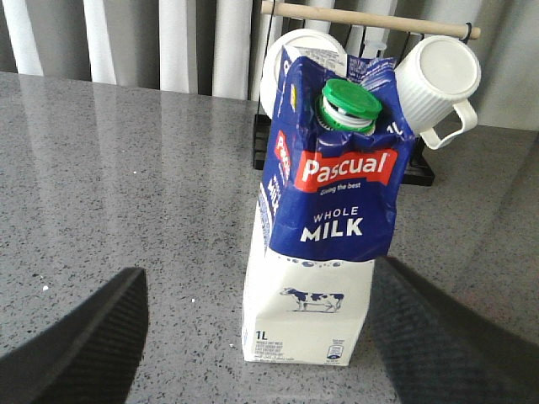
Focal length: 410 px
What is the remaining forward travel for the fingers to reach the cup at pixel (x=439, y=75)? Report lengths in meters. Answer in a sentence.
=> The forward offset of the cup at pixel (x=439, y=75) from the gripper's fingertips along the gripper's pointing direction is 0.330 m.
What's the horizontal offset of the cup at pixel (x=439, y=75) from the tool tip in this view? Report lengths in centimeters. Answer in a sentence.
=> The side-to-side move that centers the gripper on the cup at pixel (x=439, y=75) is 17.5 cm to the right.
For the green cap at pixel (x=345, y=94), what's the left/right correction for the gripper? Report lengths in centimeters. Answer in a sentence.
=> The left-right offset of the green cap at pixel (x=345, y=94) with respect to the end effector is 3.8 cm to the right.
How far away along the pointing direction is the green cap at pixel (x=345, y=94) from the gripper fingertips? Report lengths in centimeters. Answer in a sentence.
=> Looking down the gripper's axis, the fingertips are behind the green cap at pixel (x=345, y=94) by 10.3 cm.
